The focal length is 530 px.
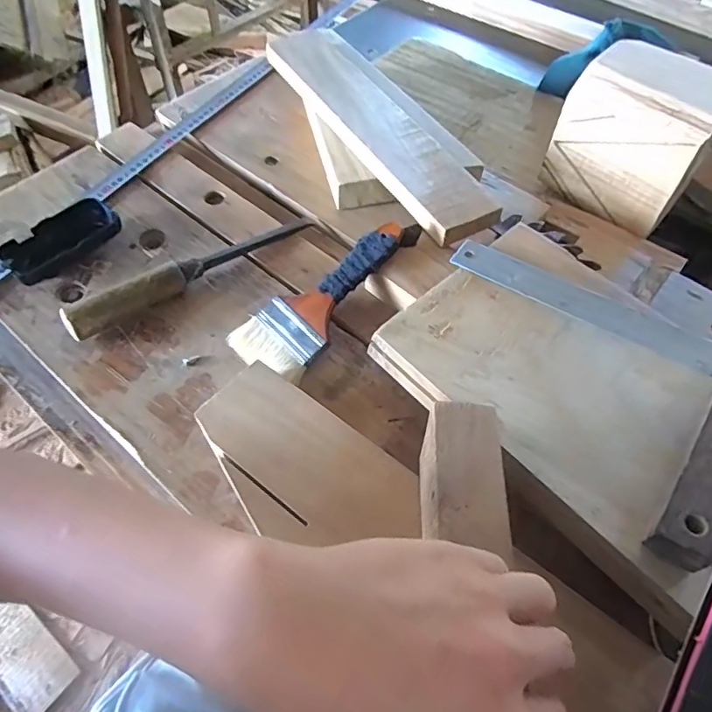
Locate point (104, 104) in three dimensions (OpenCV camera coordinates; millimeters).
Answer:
(-688, -688, 1439)

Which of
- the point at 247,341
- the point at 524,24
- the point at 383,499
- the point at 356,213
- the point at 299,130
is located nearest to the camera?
the point at 383,499

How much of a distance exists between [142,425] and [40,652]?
40.19 inches

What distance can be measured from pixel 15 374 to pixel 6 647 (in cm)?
98.1

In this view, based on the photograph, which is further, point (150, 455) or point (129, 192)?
point (129, 192)

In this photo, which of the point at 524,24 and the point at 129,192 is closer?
the point at 129,192

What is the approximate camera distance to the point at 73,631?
45.44 inches

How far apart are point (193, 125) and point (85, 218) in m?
0.207

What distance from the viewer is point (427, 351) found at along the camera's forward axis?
0.392 meters

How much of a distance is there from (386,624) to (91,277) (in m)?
0.462

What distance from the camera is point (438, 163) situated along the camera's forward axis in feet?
1.762

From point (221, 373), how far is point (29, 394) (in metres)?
0.174

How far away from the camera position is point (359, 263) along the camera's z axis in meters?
0.473

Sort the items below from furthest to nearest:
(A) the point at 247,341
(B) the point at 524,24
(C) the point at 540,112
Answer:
(B) the point at 524,24 > (C) the point at 540,112 > (A) the point at 247,341

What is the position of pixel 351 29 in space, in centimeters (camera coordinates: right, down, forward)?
(-0.8, -56.7, 91.3)

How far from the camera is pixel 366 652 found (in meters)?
0.180

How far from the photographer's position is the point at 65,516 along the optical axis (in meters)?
0.219

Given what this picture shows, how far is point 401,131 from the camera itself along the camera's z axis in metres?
0.558

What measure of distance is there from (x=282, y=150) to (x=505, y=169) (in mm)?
282

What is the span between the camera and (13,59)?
2.055 metres

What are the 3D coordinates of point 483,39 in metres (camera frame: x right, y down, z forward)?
(0.236, -0.587, 0.976)

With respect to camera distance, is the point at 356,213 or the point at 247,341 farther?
the point at 356,213

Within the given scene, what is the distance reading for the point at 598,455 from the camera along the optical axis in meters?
0.352
